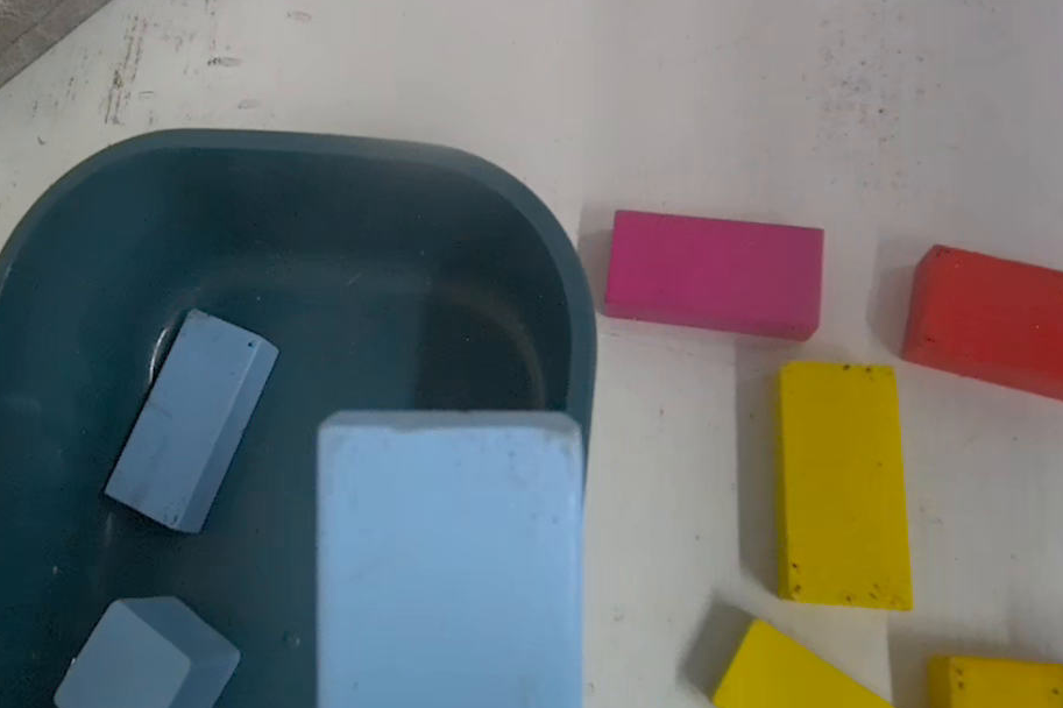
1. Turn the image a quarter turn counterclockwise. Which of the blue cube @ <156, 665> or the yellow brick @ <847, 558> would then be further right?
the blue cube
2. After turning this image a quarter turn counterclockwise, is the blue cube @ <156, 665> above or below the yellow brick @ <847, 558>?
below
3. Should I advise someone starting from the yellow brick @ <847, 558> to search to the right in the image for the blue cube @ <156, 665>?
no
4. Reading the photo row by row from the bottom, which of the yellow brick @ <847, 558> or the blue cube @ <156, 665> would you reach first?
the blue cube
